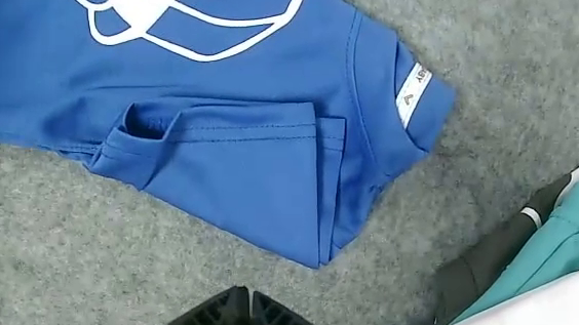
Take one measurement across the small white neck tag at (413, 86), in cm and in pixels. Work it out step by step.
Real size ≈ 2.7 cm
Endpoints: (399, 116), (422, 69)
Size in the image = √((422 − 399)² + (116 − 69)²) = 52 px
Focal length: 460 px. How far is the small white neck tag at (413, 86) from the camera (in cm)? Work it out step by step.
Distance = focal length × real size ÷ size in the image = 460 × 2.7 ÷ 52 = 23.9 cm
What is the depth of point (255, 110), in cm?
23.8
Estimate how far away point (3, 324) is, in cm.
25.9
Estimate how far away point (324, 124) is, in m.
0.24
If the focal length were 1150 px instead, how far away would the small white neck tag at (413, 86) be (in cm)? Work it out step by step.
Distance = focal length × real size ÷ size in the image = 1150 × 2.7 ÷ 52 = 59.7 cm
